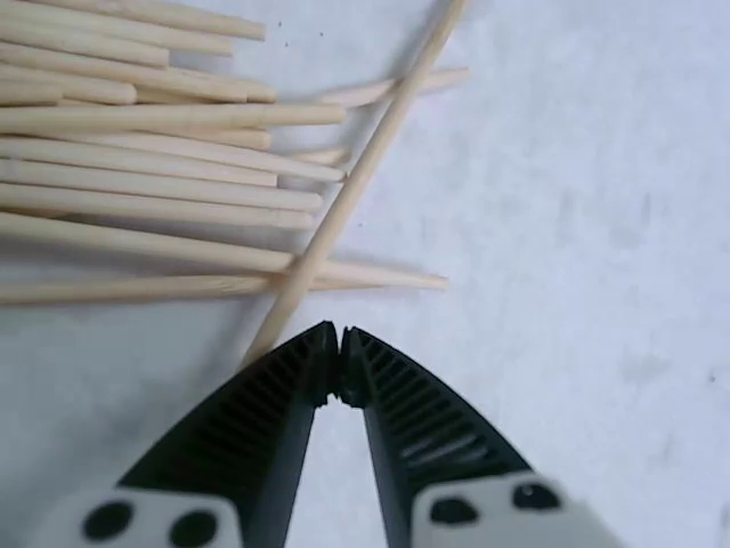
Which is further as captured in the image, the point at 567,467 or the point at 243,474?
the point at 567,467

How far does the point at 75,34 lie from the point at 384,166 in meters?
0.092

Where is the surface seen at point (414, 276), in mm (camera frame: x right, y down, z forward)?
(12, 1, 162)

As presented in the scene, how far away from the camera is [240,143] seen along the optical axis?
0.489 ft

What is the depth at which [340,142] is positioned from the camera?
0.535 feet

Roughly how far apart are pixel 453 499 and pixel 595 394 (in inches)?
4.60

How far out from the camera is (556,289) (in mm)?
176

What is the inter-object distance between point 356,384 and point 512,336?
0.069 m

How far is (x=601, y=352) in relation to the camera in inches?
7.04

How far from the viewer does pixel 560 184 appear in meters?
0.181

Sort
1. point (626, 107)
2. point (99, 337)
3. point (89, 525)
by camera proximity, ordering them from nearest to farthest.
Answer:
point (89, 525) < point (99, 337) < point (626, 107)

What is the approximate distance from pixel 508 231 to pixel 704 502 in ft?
0.409

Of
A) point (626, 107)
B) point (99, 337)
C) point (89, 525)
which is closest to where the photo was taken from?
point (89, 525)

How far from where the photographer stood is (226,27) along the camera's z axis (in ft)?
0.487

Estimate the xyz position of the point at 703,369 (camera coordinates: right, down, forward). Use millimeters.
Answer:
(123, 36, 195)

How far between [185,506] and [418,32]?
6.27 inches

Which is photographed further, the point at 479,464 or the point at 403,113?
the point at 403,113

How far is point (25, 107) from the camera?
0.129 metres

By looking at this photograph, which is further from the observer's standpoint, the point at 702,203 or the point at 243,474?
the point at 702,203

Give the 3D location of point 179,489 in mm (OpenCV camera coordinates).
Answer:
(-32, 34, 83)

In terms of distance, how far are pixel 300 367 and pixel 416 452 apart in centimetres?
4.0

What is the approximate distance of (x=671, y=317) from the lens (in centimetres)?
19.1

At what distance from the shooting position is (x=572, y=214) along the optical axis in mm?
181
